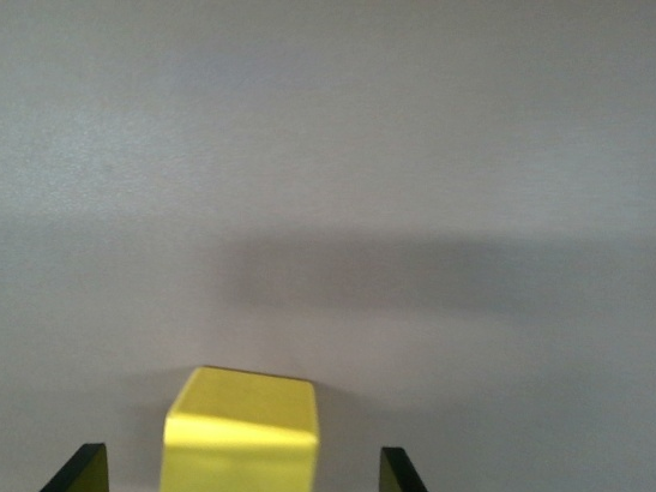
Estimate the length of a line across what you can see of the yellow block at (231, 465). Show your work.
True size ≈ 5.0 cm
Edges: (162, 455), (315, 477)
Size in the image = √((315 − 162)² + (477 − 455)²) = 155 px
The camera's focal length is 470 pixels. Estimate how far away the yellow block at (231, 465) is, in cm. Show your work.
Depth = focal length × true size ÷ size in the image = 470 × 5.0 ÷ 155 = 15.2 cm
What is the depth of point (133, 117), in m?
0.178
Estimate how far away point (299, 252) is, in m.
0.185
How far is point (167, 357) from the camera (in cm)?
19.3
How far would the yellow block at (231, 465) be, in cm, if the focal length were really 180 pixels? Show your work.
Depth = focal length × true size ÷ size in the image = 180 × 5.0 ÷ 155 = 5.8 cm
